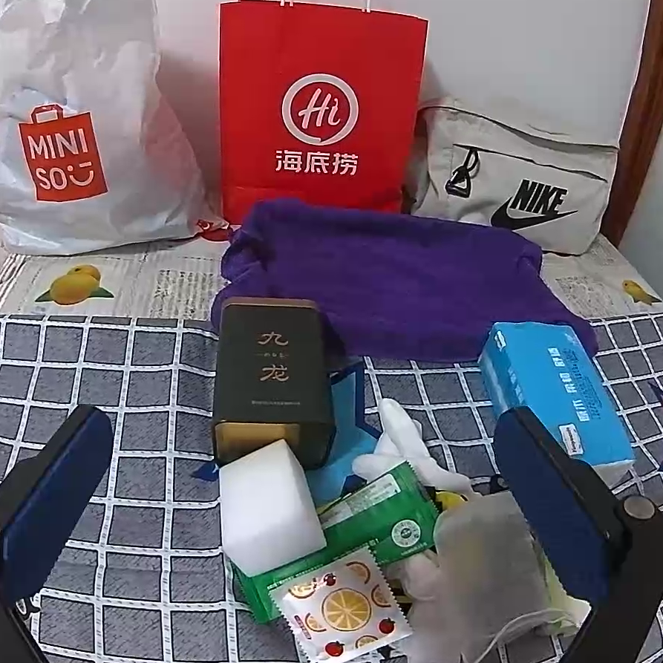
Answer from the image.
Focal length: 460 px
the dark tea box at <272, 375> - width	7.6cm
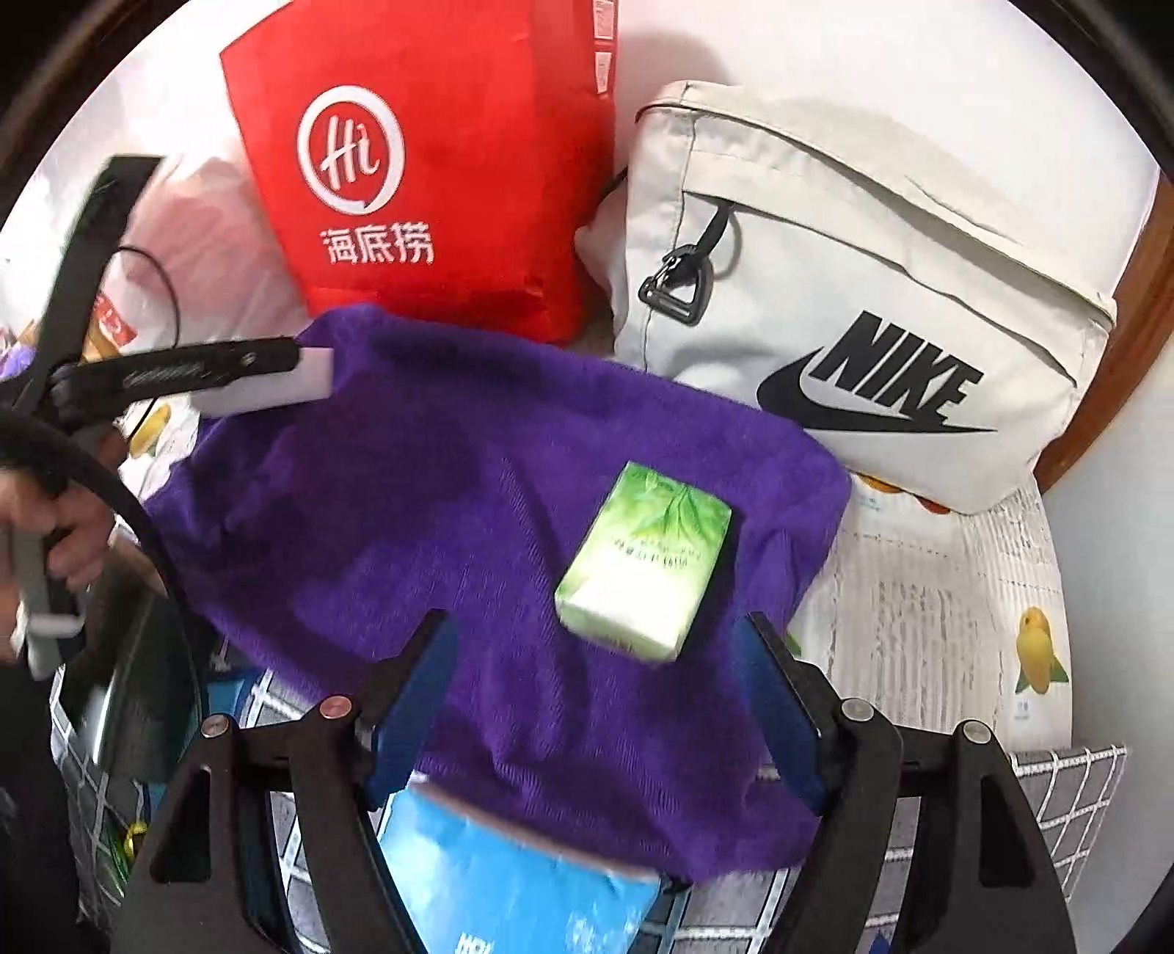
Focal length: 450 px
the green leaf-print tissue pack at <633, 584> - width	5.3cm
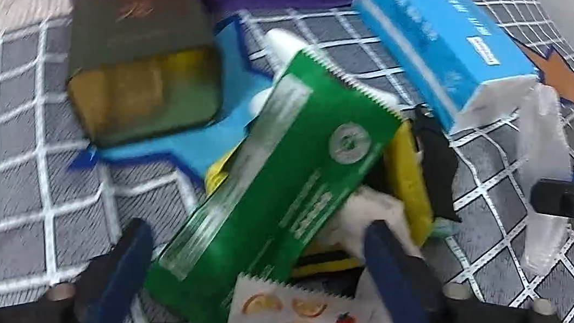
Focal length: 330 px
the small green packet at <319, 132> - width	4.3cm
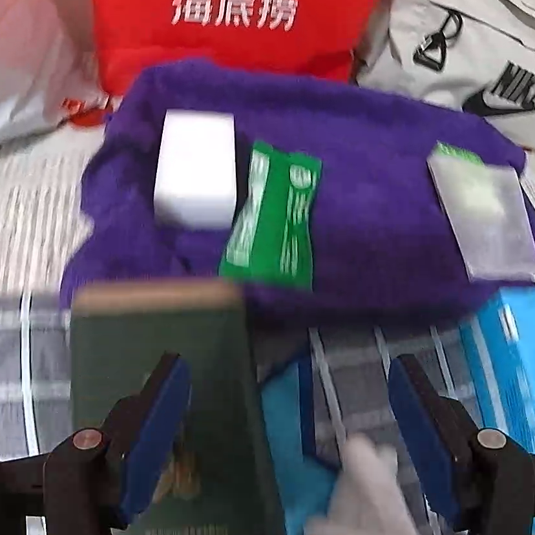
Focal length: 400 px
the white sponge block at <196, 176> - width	4.9cm
